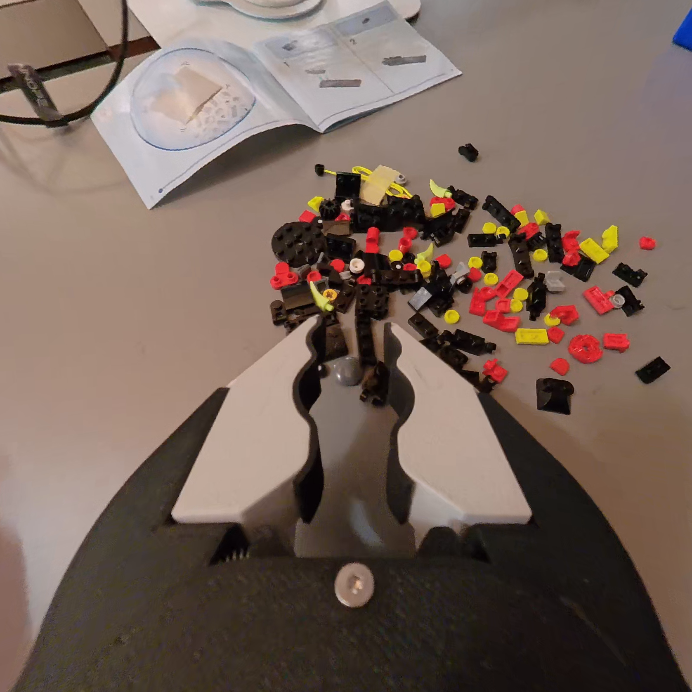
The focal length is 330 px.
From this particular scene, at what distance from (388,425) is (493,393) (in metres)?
0.058

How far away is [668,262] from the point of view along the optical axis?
0.201 meters

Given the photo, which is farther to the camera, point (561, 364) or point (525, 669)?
point (561, 364)

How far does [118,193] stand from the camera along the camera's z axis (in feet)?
0.725

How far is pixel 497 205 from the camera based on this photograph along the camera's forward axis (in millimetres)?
209

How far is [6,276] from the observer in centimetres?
19.5

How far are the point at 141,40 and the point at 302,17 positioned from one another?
133 mm

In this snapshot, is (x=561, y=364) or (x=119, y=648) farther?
(x=561, y=364)

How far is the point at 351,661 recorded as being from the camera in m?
0.041

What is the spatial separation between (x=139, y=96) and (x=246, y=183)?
93 mm

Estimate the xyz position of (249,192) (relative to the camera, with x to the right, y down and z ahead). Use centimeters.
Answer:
(-6.1, -9.8, 22.3)

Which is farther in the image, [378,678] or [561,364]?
[561,364]

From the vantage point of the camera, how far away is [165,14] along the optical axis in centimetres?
29.5

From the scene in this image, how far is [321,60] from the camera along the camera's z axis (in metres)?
0.271

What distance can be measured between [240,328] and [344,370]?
62mm

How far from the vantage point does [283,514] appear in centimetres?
6.6

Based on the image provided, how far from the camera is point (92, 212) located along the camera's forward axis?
0.215m

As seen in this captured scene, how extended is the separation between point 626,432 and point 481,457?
0.462ft

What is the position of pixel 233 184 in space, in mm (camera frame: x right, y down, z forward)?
(-72, -104, 225)

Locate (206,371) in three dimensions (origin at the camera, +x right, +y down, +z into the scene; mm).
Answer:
(-70, 14, 173)

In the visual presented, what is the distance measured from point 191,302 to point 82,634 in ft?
0.531
